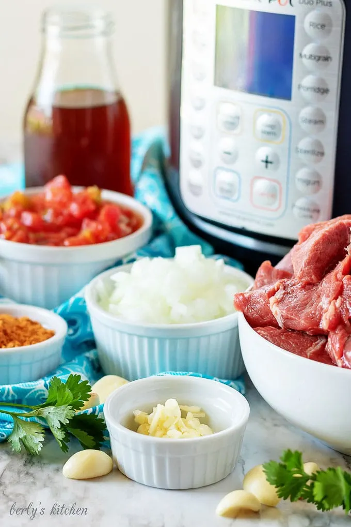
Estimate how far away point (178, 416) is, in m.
0.737
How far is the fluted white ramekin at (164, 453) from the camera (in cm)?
73.0
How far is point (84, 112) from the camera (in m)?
0.962
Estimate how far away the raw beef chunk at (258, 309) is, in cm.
76.1
